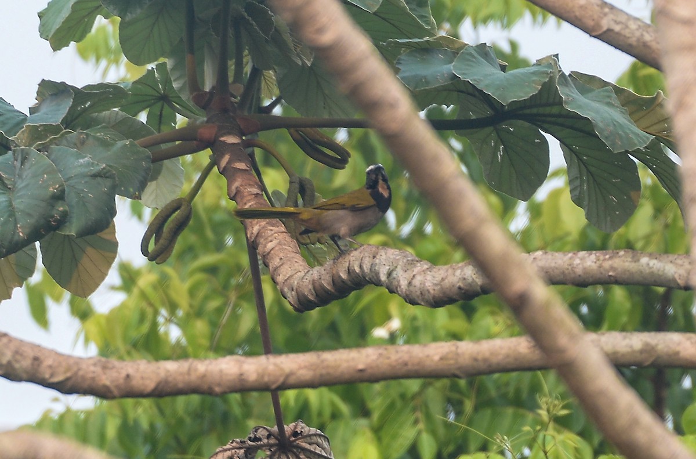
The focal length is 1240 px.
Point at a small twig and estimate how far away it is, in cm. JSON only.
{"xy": [265, 336], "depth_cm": 157.6}
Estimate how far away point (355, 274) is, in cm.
138.8
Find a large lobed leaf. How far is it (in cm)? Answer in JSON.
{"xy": [548, 111], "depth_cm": 163.0}
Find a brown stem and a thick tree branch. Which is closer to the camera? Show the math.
Brown stem: pixel (358, 122), depth ≈ 160.3 cm
Thick tree branch: pixel (459, 275), depth ≈ 124.7 cm
Depths: 124.7 < 160.3
Closer: thick tree branch
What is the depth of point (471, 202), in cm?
92.6
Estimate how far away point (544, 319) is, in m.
0.934
